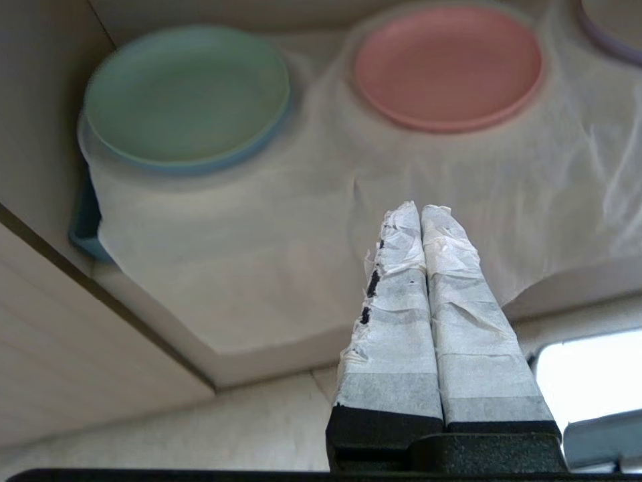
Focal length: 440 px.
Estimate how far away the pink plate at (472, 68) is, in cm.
47.8
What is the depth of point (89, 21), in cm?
53.1
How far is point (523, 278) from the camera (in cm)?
55.4
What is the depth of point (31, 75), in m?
0.385
